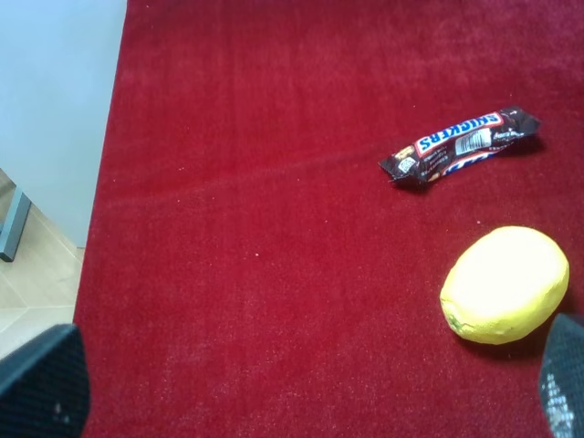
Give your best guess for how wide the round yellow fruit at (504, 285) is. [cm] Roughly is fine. 8
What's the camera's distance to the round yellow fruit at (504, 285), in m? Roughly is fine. 0.32
